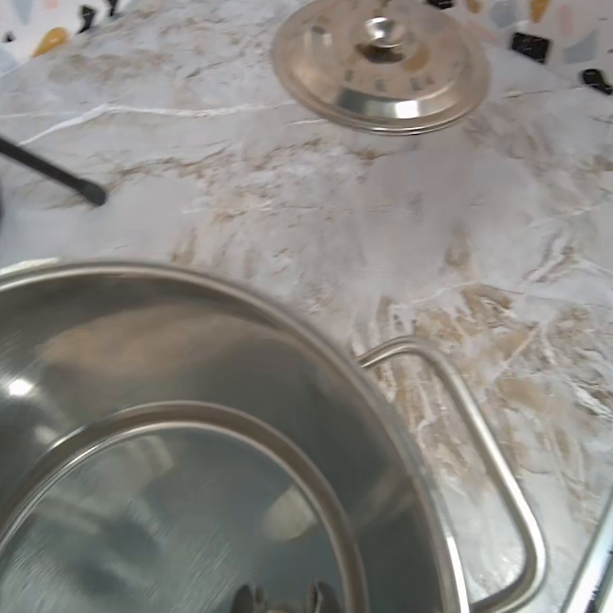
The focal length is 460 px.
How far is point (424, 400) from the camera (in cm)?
36.5
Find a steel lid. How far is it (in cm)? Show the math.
Pixel: (375, 58)
Edge pixels: (273, 48), (488, 79)
Apparent size = sqrt((488 - 273)^2 + (79 - 48)^2) = 217 px
Physical size ≈ 26.5 cm
Depth = focal length * physical size / apparent size = 460 * 26.5 / 217 = 56.2 cm
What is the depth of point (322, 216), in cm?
44.7
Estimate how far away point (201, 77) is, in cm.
53.4
